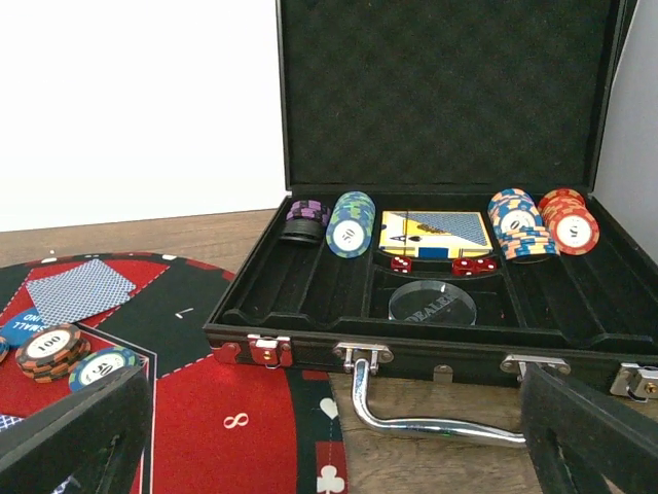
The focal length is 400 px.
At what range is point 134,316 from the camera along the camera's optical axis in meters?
0.317

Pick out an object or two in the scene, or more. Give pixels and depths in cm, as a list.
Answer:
- black hinged case (452, 93): 36.8 cm

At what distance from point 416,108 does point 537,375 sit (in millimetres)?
333

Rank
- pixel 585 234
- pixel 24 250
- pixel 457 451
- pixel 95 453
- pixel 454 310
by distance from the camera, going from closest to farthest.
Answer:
pixel 95 453 < pixel 457 451 < pixel 454 310 < pixel 585 234 < pixel 24 250

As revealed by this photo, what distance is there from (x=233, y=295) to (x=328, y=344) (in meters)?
0.086

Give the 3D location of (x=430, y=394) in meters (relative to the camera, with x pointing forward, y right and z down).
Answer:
(0.237, 0.061, 0.088)

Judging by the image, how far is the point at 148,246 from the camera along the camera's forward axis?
0.418 meters

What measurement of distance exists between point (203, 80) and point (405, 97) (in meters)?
0.206

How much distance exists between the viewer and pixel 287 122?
1.290 feet

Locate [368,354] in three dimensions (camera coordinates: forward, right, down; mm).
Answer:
(231, 24, 62)

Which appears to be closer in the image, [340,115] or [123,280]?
[123,280]

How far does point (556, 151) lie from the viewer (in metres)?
0.375

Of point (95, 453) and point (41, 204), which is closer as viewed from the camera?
point (95, 453)

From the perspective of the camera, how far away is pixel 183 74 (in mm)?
405

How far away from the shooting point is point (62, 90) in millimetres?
408

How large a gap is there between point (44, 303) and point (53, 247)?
12.4cm

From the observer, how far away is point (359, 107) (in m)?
0.384

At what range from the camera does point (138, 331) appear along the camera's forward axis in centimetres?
30.1
